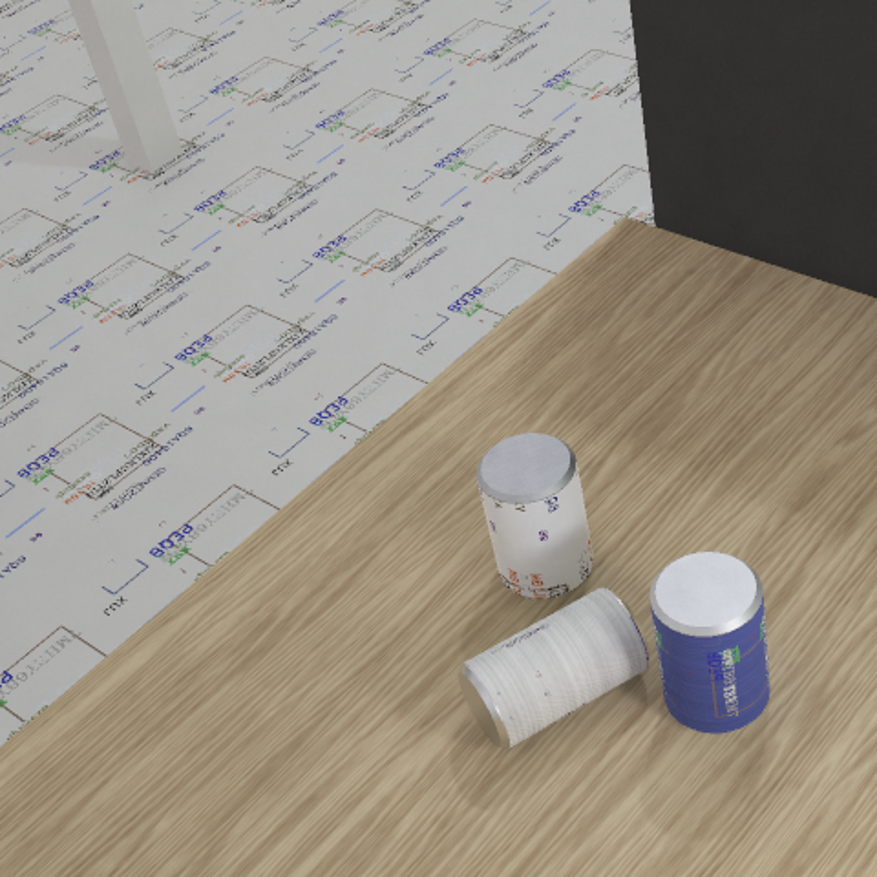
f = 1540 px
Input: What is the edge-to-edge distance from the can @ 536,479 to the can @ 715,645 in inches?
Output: 4.4
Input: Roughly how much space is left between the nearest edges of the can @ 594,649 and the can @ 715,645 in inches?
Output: 0.4
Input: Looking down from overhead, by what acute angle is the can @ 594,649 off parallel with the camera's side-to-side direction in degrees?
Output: 28
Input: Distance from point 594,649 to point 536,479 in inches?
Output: 5.3
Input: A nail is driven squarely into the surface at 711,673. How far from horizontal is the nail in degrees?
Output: 0
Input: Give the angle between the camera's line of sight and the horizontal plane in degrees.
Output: 40
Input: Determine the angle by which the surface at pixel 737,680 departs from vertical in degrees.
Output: 0
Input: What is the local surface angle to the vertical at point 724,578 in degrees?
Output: 90
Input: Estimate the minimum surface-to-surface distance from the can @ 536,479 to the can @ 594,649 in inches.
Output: 1.8
